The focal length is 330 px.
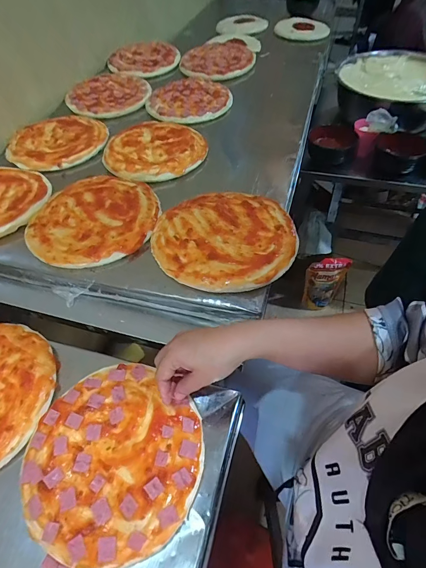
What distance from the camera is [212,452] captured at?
37.8cm

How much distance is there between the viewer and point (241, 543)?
32.48 inches

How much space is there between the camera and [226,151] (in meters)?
1.144

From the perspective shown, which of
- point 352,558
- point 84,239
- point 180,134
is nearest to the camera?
point 352,558

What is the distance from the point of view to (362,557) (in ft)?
0.735

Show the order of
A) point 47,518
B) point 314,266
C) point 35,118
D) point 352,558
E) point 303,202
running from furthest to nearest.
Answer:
point 303,202 → point 314,266 → point 35,118 → point 47,518 → point 352,558

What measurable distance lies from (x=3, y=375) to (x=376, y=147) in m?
1.048

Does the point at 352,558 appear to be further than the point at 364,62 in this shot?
No

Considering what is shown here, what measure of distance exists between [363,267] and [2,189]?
1.367 metres

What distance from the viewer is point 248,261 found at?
1.435 ft

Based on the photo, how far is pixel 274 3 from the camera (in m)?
1.503

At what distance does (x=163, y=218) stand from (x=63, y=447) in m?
0.326

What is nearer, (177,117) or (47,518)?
(47,518)

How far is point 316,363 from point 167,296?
8.06 inches

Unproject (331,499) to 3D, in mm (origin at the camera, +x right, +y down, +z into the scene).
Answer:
(98, 177, 271)

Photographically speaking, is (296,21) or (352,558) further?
(296,21)

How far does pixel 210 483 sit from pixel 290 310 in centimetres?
103.1

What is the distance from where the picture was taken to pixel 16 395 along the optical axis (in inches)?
16.25

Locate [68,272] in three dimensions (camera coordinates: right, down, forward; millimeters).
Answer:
(-206, -16, 471)

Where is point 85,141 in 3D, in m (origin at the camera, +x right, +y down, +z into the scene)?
(-0.260, -0.291, 0.674)

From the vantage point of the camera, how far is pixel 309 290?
1.255 metres

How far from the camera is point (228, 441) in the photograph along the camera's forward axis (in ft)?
1.281

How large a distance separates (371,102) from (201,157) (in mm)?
729
